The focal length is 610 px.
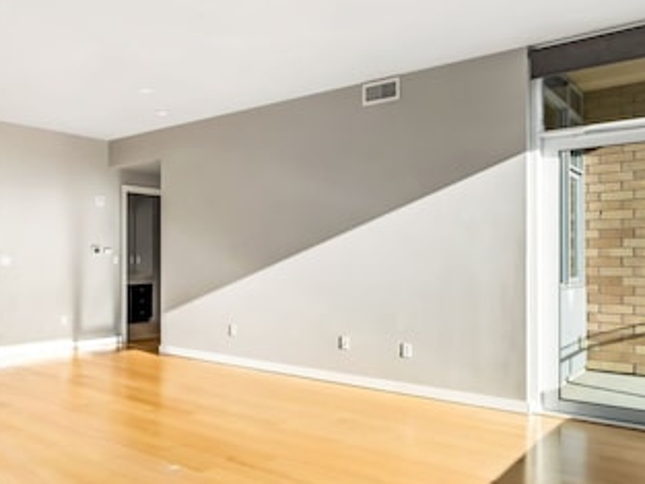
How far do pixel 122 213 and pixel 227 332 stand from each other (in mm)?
2616

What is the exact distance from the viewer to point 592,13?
4.70m

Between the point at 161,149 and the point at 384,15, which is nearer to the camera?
the point at 384,15

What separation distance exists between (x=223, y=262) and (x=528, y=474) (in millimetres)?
4089

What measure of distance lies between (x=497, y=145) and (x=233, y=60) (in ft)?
7.46

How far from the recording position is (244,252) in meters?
6.84

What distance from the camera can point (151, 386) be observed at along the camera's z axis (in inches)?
220

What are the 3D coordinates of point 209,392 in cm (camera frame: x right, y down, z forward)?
(-106, 139, 547)

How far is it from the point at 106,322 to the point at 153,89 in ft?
11.6

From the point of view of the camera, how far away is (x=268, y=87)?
20.0 feet

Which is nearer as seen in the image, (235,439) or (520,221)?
(235,439)

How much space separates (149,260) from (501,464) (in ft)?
21.9

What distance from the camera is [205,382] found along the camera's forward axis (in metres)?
5.89

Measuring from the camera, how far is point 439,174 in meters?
5.63

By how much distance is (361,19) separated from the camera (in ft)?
14.7

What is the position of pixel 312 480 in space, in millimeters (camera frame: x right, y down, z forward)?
(-83, 1342, 3447)

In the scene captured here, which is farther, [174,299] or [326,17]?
[174,299]

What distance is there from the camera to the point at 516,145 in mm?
5326

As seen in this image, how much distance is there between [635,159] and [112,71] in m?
4.21

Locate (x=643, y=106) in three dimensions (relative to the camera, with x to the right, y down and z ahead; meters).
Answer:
(2.24, -0.98, 5.08)

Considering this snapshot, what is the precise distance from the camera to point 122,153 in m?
7.94

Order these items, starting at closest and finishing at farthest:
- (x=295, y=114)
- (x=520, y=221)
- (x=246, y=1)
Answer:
(x=246, y=1)
(x=520, y=221)
(x=295, y=114)

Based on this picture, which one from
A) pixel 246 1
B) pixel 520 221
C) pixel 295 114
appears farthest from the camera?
pixel 295 114
